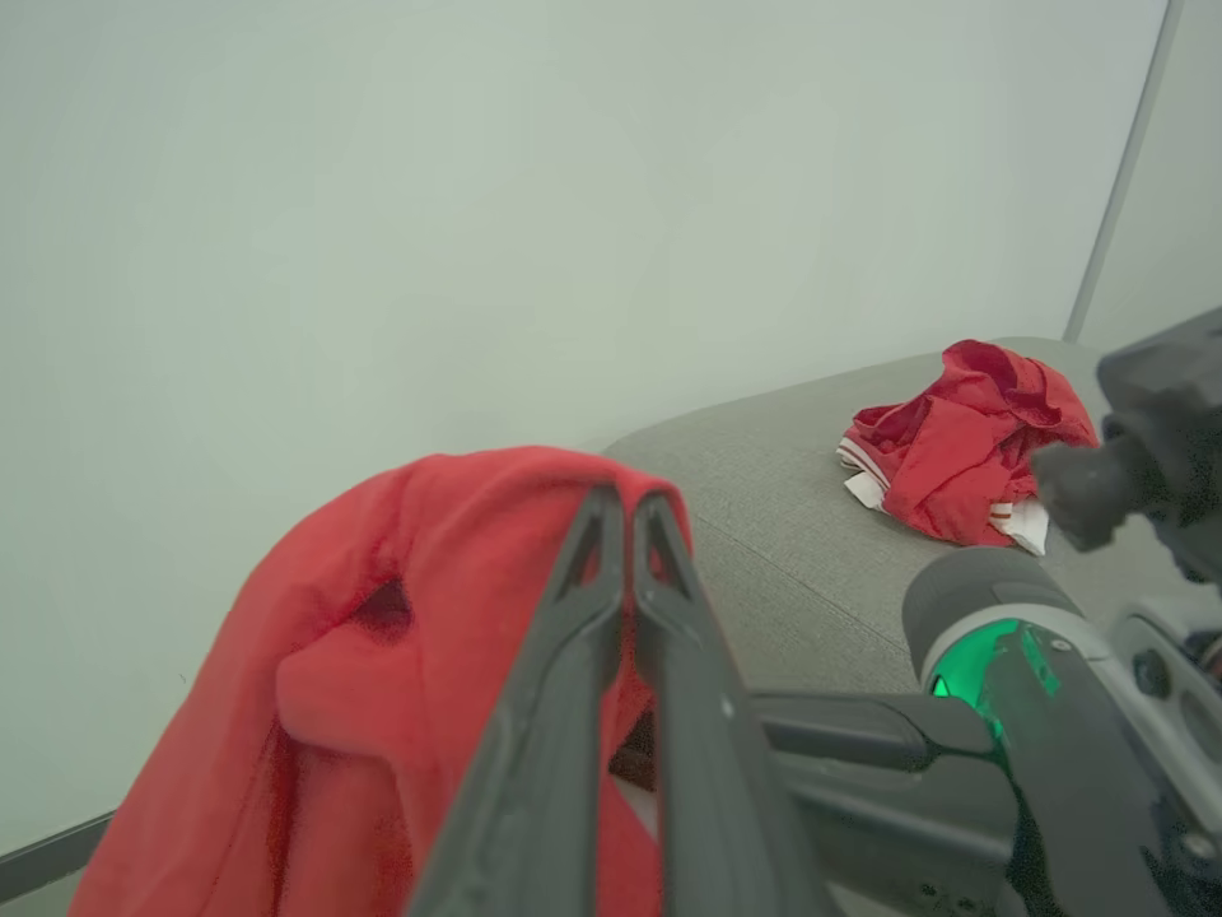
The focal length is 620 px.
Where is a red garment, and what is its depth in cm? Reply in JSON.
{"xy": [947, 443], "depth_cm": 48.8}
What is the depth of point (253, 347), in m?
0.494
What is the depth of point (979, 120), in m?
0.978
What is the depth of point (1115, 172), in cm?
136.9
